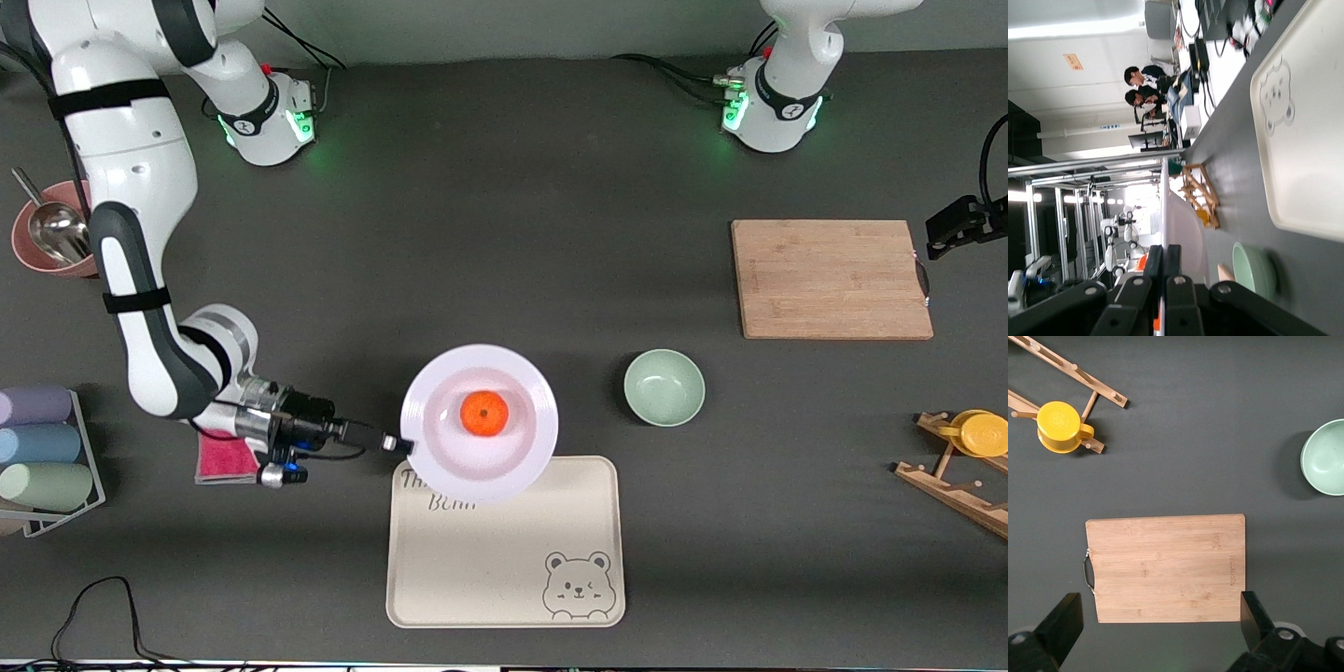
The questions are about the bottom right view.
[request] What's the range from the camera to point 1016,515, in cm? Roughly is fine.
[reply] 59
[request] What's the range from the camera to the wooden cutting board at 1166,567, in cm? Roughly is fine.
[reply] 58
[request] What's the range from the camera to point 1298,413, in cm? Roughly is fine.
[reply] 52
[request] What's the range from the camera to point 1052,606, in cm? Roughly is fine.
[reply] 62
